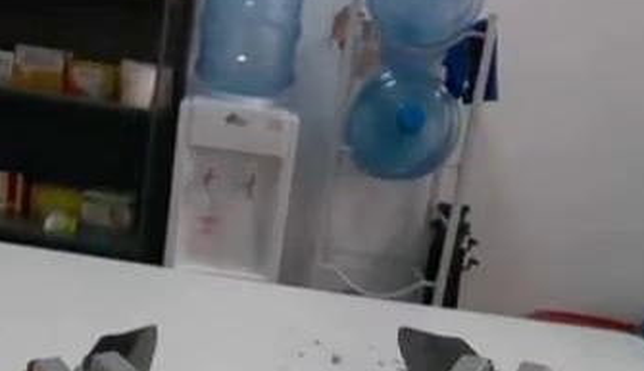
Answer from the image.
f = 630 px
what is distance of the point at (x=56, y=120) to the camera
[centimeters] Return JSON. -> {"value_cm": 182.7}
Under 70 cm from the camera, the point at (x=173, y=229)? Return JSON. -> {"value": false}
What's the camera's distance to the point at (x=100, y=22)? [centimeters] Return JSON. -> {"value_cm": 179.9}
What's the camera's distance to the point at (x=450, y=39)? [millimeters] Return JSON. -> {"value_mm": 1505}
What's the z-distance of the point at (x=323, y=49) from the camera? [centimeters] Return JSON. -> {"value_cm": 187.4}
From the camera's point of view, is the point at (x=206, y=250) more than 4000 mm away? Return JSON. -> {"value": false}
